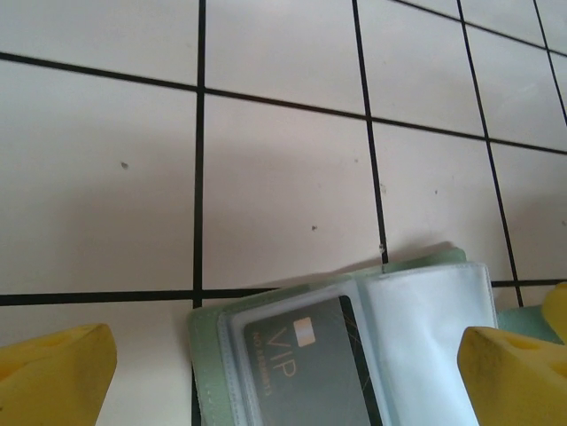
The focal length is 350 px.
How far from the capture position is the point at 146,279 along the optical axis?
0.475ft

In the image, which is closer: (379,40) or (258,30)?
(258,30)

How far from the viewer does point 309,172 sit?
0.186 m

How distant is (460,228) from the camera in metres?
0.215

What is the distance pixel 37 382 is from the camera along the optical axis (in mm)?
66

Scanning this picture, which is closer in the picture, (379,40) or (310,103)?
(310,103)

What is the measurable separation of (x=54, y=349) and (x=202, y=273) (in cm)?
8.0

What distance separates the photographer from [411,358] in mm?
177

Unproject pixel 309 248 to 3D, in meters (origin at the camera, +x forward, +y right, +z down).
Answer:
(0.175, 0.014, 0.016)

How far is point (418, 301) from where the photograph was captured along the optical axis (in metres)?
0.183

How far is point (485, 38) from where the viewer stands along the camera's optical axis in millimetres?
276

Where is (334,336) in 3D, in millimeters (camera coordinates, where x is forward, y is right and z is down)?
(166, 25, 58)

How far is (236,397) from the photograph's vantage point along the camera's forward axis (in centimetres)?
14.6

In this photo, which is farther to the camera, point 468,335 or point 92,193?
point 92,193

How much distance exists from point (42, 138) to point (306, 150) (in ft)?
0.396

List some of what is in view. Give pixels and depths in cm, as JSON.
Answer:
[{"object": "card holder", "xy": [425, 311], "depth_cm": 18.3}]

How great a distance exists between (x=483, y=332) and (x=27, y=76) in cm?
19.1

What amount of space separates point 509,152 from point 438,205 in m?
0.088
